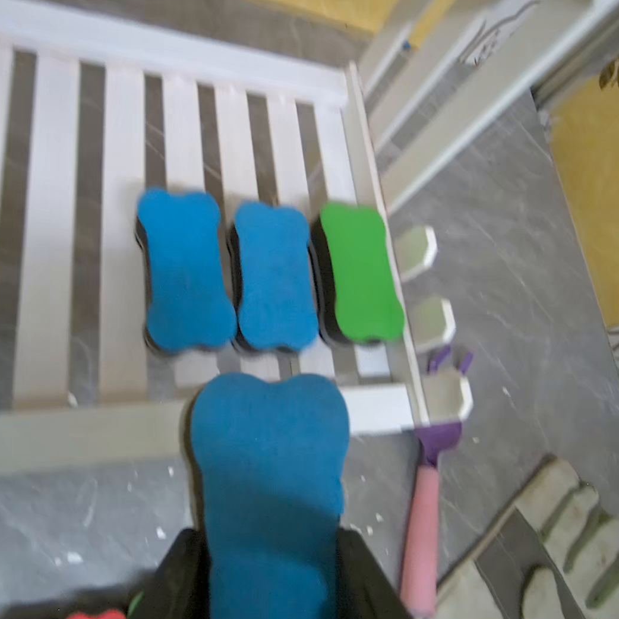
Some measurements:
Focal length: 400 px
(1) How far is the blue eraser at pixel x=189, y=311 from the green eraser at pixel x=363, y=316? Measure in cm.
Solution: 8.5 cm
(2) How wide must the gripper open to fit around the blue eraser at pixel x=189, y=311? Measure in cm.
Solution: 3.2 cm
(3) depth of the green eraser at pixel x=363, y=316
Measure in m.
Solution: 0.196 m
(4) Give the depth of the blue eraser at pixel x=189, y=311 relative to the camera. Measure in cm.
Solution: 17.0 cm
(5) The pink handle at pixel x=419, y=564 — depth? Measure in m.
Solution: 0.312 m
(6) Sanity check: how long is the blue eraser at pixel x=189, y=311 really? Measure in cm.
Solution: 6.8 cm
